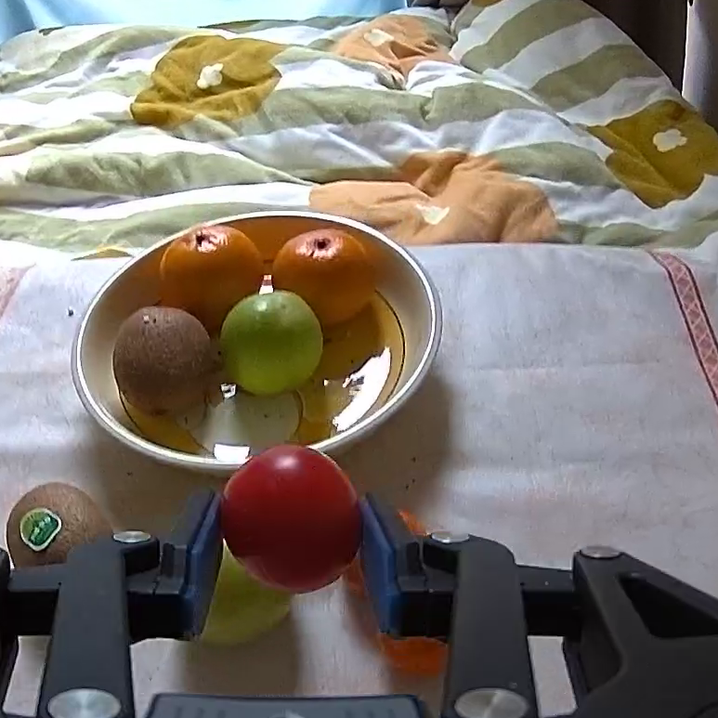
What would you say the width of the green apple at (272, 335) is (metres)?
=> 0.051 m, roughly.
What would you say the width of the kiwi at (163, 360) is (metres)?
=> 0.055 m, roughly.
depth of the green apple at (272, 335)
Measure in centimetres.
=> I'd estimate 34.2 cm.
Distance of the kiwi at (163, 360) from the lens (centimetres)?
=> It's about 34.4 cm away.
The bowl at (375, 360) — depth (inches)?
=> It's 14.8 in away.
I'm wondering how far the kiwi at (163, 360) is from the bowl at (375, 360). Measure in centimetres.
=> Roughly 11.4 cm.
